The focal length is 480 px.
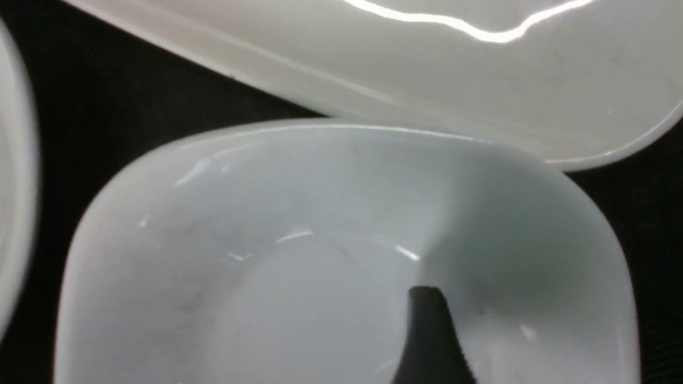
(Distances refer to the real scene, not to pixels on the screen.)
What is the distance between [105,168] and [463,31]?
99mm

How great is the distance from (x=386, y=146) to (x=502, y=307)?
0.160ft

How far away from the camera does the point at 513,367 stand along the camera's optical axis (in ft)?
0.381

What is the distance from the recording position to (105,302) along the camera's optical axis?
4.35 inches

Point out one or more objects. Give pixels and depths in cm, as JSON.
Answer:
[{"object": "dish", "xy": [240, 277], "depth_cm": 12.3}]

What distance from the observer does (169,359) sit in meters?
0.120

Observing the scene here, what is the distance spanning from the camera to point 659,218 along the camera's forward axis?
0.117 meters

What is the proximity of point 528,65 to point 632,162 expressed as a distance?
3.5 cm

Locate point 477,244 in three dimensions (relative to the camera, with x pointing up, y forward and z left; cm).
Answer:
(-1.1, 11.6, -3.2)

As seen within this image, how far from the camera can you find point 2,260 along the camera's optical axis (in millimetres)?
117

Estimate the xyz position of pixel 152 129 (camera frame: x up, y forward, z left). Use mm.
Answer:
(18, 127, 50)

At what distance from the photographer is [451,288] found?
12.0cm

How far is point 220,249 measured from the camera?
0.120 meters

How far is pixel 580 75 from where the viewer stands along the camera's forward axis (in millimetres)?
110

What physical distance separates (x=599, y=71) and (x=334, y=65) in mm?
60
